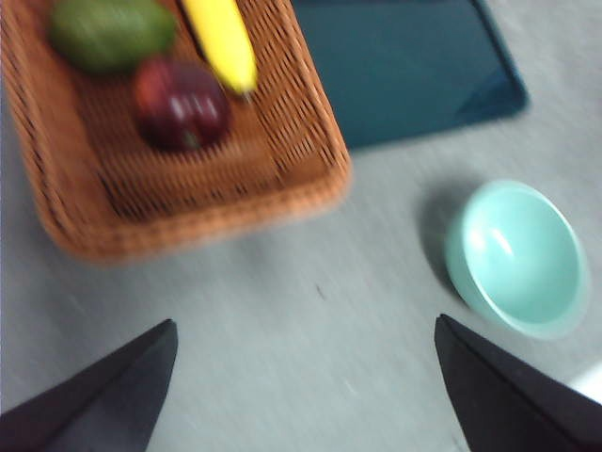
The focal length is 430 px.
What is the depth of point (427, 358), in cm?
35.4
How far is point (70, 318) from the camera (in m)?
0.277
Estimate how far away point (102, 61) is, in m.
0.288
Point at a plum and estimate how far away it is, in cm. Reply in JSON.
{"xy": [181, 105], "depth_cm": 27.0}
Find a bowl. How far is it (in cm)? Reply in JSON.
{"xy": [519, 259], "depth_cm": 40.8}
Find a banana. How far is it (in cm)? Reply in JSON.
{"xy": [221, 42], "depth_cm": 31.3}
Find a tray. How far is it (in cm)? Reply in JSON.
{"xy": [404, 66], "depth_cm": 43.0}
